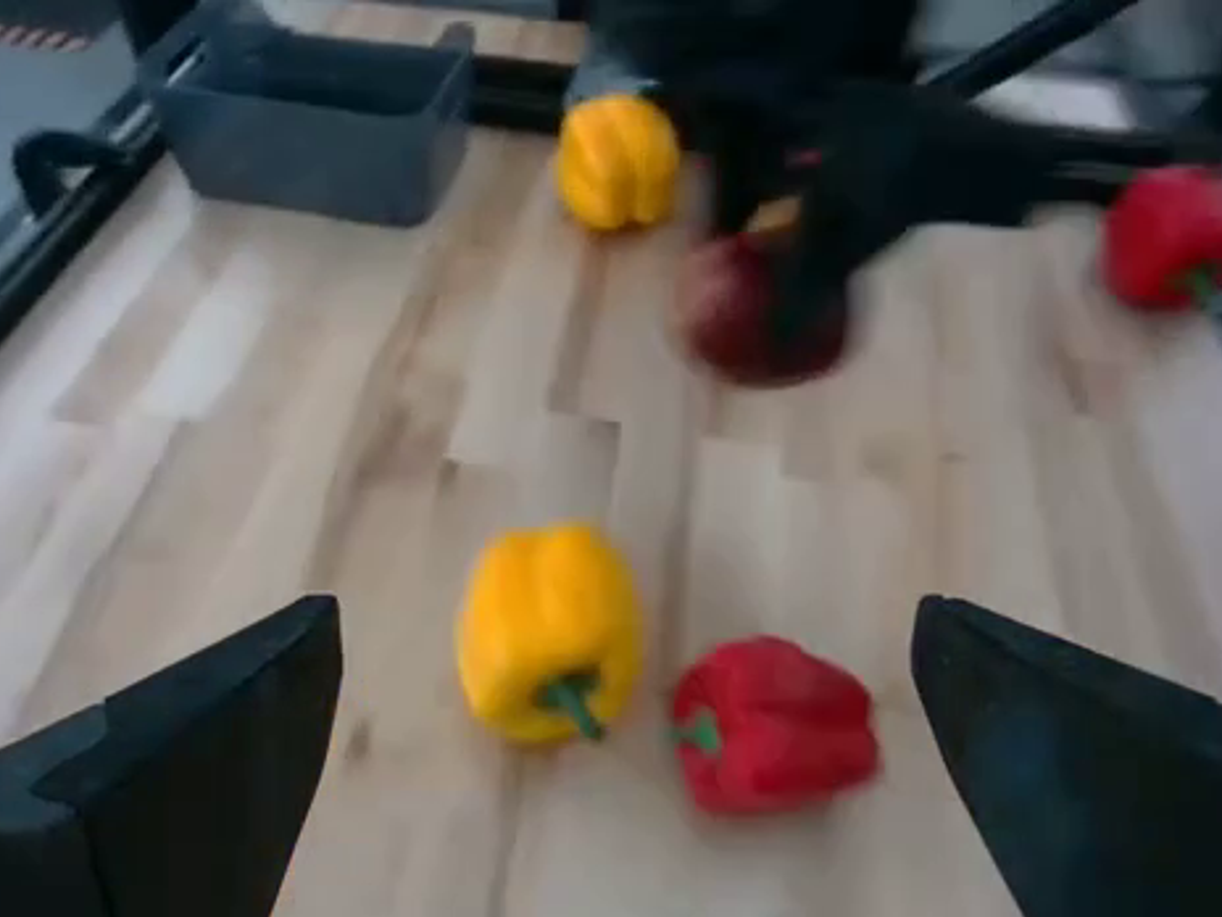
Operator: width of the red pepper at (767, 707) (cm)? No need to be exact.
Robot: 8 cm.
Operator: Does a 12 cm opening suffice to grasp the yellow pepper at (551, 620) across its width?
Robot: Yes.
